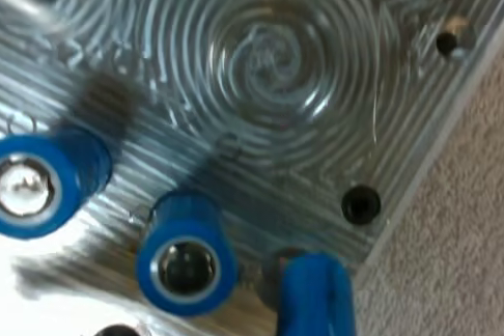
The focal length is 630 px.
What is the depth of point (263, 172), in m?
0.159
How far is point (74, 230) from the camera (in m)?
0.154
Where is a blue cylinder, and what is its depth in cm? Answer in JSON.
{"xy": [30, 182], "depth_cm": 11.1}
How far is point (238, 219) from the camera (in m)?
0.161
